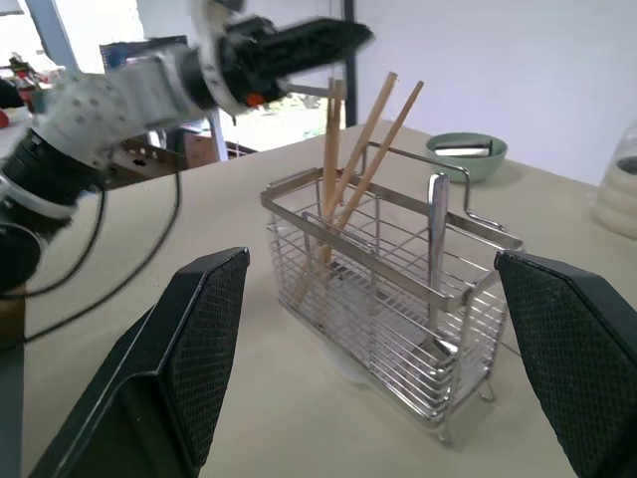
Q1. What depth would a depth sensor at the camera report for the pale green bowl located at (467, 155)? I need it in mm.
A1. 680 millimetres

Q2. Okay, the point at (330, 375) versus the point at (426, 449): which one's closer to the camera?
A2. the point at (426, 449)

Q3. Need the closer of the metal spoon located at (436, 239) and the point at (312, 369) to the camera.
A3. the metal spoon located at (436, 239)

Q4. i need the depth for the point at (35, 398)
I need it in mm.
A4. 354 millimetres

